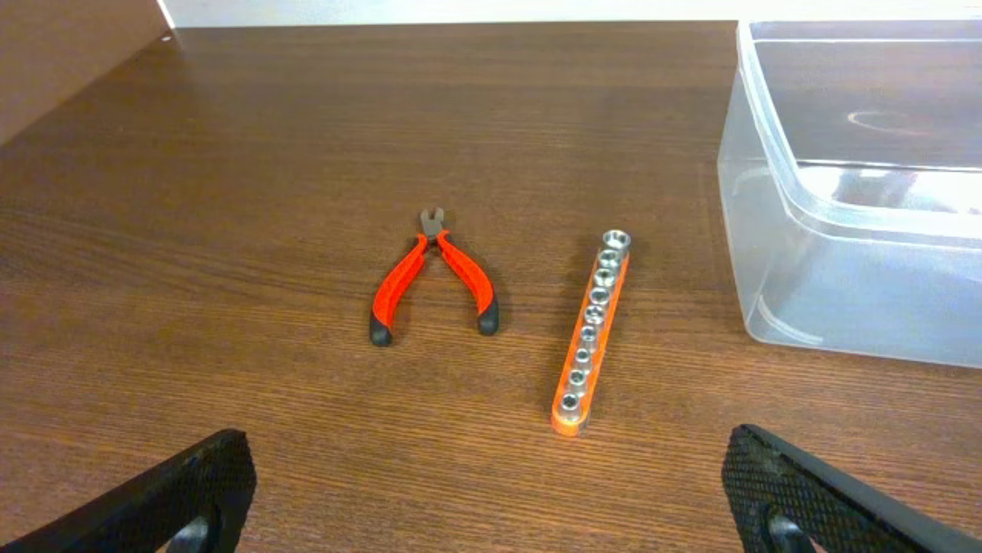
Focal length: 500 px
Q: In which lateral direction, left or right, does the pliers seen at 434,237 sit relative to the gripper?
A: Left
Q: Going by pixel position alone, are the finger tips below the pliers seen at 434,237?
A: Yes
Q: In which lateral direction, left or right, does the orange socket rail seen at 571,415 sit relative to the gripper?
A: Right
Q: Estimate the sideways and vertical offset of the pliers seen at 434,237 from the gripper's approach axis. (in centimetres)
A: Left: 3.7 centimetres; down: 4.5 centimetres
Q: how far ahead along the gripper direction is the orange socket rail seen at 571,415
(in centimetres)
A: 10.7 centimetres
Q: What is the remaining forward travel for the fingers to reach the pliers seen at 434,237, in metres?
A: 0.228 metres
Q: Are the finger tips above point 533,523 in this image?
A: Yes
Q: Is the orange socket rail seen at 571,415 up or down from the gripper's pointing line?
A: Down
